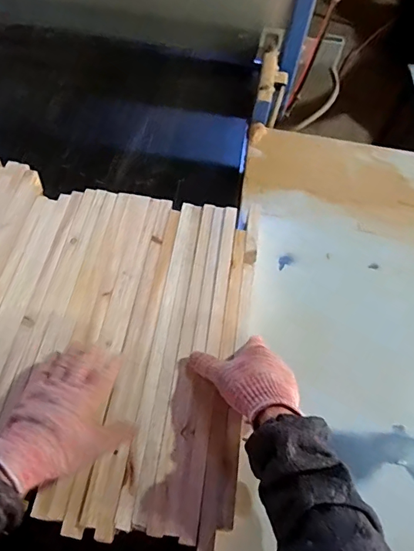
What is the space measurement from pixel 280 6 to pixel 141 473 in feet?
3.19

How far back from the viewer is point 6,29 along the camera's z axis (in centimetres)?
107.3

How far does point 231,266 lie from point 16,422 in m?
0.36

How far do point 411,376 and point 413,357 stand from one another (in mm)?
37

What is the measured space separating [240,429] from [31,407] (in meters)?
0.24

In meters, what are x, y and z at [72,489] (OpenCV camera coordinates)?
(-0.154, 0.244, 0.483)

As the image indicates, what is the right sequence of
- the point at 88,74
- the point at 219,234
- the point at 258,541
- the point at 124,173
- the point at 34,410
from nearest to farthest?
the point at 34,410 < the point at 258,541 < the point at 219,234 < the point at 124,173 < the point at 88,74

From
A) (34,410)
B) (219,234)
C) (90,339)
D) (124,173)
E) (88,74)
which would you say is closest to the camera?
(34,410)

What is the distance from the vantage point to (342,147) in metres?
0.89

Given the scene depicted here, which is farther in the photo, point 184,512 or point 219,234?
point 219,234

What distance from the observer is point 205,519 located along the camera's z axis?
18.62 inches

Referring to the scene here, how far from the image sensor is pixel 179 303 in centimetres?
63.1

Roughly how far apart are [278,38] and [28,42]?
0.59m

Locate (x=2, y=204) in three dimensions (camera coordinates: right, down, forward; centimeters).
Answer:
(-33.2, -11.5, 70.0)

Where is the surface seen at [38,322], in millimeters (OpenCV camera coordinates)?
(-234, 66, 595)

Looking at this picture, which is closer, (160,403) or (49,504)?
(49,504)

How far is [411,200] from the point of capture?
2.789 feet

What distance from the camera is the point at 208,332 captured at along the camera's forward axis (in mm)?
604

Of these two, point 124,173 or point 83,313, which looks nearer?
point 83,313

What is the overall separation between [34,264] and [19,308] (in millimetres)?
77

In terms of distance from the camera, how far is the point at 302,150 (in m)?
0.90

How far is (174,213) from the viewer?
73.0 centimetres

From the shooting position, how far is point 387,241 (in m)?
0.80
